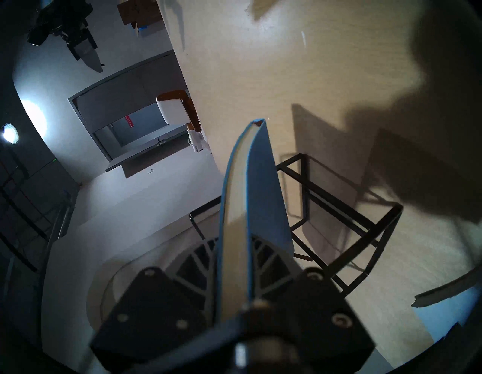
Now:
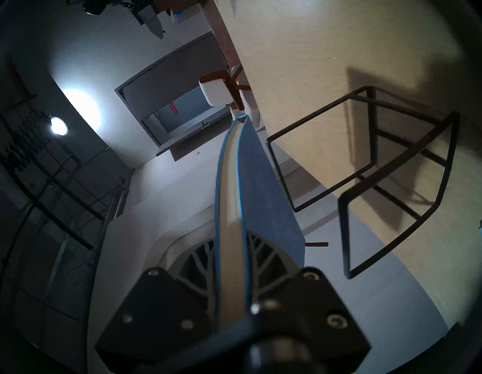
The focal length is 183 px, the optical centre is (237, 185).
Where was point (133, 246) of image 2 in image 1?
[78, 271]
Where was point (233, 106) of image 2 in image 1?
[190, 126]
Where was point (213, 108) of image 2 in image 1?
[169, 126]
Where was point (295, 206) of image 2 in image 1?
hidden
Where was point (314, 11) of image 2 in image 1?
[252, 64]
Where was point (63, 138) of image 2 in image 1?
[13, 147]
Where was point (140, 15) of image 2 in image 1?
[76, 50]
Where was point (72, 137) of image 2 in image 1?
[21, 146]
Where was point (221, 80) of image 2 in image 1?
[179, 100]
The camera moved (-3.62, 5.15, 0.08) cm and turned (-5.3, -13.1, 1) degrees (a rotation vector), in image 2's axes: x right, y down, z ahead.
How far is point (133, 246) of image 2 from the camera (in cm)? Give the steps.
Same point in image 1: (78, 271)
Lens distortion: too large to triangulate
Depth ≈ 194.5 cm
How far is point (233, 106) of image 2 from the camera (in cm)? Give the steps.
Same point in image 1: (190, 126)
Lens distortion: small
With the camera's turn undone = (190, 126) rotated by (5.3, 13.1, -1) degrees = (231, 109)
Shift in y = 109 − 106 = 3 px, too small to triangulate
Depth ≈ 256.4 cm
